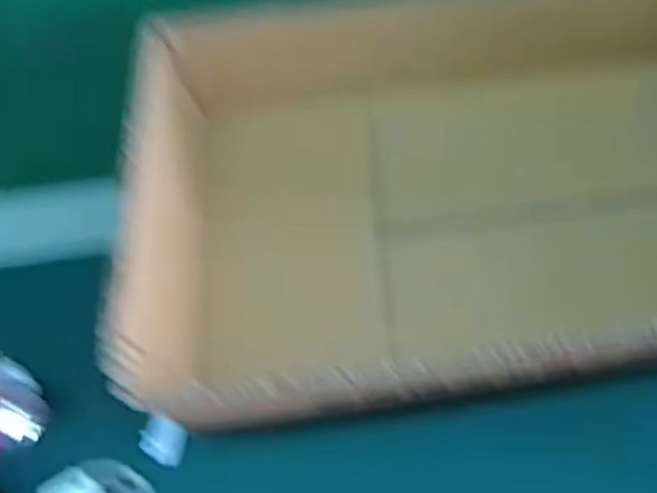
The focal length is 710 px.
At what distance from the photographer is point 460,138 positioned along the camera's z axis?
1.485 ft

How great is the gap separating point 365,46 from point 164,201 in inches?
6.32

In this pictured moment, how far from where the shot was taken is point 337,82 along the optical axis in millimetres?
456

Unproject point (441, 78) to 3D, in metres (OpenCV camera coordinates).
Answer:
(0.075, -0.107, 0.451)

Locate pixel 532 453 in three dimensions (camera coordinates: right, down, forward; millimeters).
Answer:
(125, 126, 417)

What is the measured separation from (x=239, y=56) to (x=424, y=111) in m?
0.115

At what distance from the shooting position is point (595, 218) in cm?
41.6

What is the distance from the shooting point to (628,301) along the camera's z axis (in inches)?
15.70

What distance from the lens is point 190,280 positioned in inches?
15.66

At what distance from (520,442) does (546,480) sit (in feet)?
0.089

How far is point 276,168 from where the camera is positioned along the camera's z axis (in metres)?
0.427

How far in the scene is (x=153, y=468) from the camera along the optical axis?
0.385 m

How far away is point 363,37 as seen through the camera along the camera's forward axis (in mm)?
450

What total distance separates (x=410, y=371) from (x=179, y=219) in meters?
0.151

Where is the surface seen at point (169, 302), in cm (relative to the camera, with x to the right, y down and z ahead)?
(-7.2, 2.7, 37.1)

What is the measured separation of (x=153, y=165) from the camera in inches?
14.95
